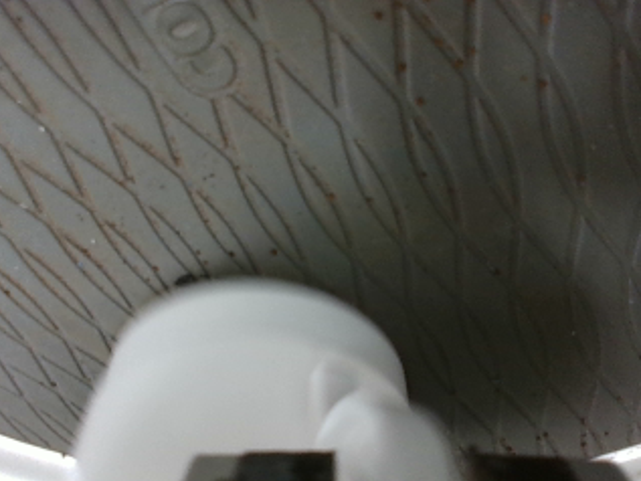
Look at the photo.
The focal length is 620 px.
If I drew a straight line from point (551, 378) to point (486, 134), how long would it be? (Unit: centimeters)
6.1 centimeters
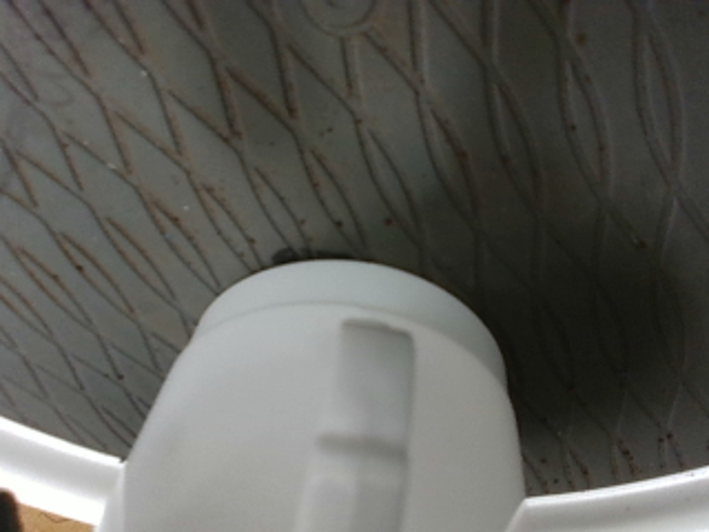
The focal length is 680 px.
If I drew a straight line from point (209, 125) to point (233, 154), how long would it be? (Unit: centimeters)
0.6 centimeters
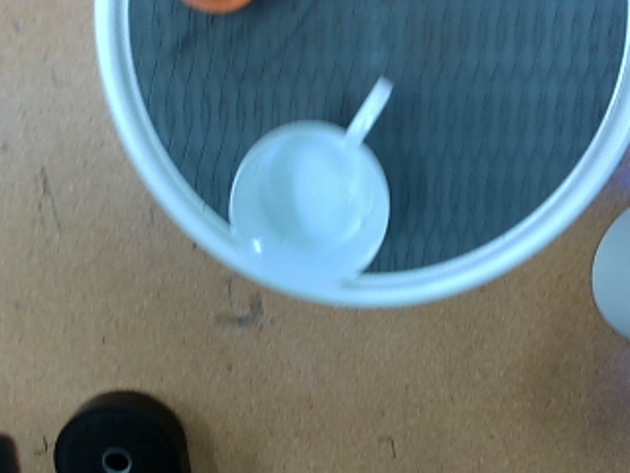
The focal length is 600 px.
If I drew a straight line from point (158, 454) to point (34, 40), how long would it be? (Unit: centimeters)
38.0 centimeters
